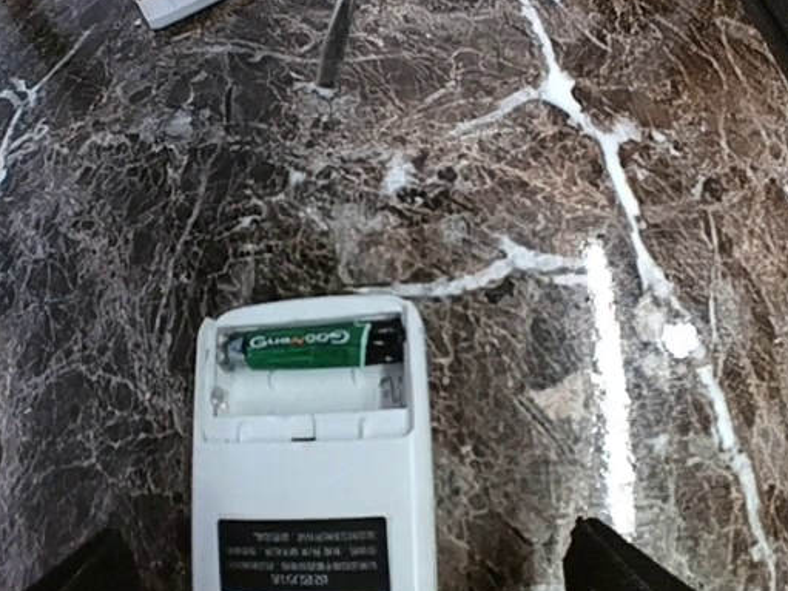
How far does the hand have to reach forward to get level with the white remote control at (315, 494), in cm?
Depth-wise, along the approach, the white remote control at (315, 494) lies in front of the fingers by 1.6 cm.
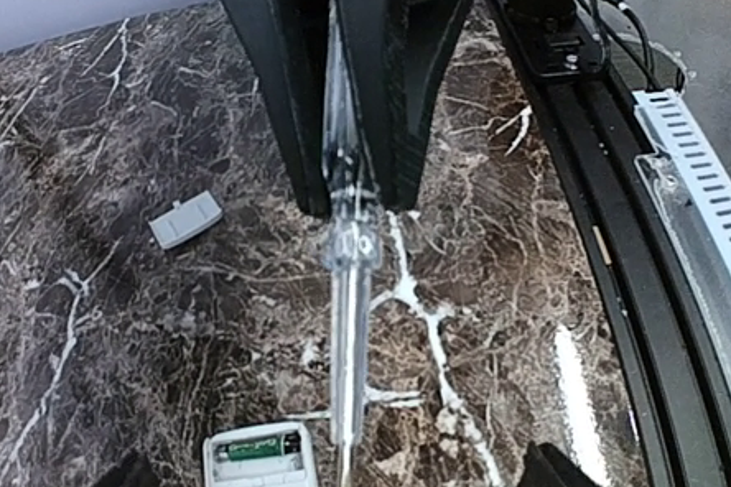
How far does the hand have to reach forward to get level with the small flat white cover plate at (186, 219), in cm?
Depth-wise, along the approach, the small flat white cover plate at (186, 219) lies in front of the fingers by 27.9 cm.
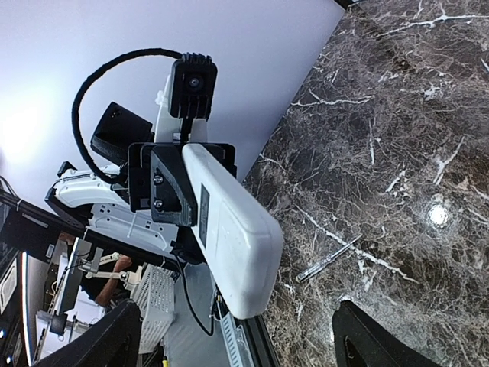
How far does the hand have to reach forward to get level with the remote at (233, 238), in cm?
Depth-wise, along the approach, the remote at (233, 238) lies in front of the fingers by 2.6 cm.
